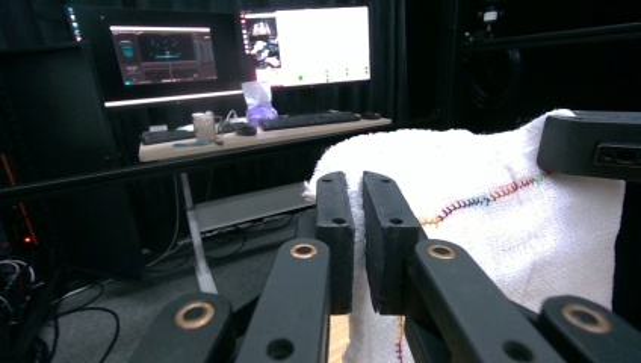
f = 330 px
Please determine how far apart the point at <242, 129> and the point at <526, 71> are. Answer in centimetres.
109.4 cm.

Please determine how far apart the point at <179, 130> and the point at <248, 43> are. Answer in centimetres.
51.3 cm.

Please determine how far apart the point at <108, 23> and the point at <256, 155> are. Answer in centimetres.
78.8 cm.

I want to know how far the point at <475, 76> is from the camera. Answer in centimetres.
137.7 cm.

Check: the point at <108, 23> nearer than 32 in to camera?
Nope.

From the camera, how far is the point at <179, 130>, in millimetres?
1362 mm.

